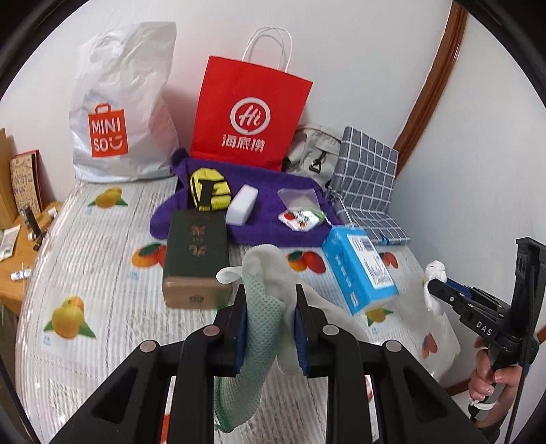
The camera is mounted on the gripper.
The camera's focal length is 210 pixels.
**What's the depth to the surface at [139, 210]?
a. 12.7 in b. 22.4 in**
a

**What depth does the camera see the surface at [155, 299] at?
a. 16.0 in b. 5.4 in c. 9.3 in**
c

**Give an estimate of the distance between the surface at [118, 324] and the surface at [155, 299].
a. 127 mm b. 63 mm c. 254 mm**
b

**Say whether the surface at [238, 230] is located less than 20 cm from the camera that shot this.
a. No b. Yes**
a

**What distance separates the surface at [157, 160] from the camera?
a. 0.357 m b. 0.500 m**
a

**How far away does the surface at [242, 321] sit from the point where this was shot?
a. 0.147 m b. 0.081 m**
b

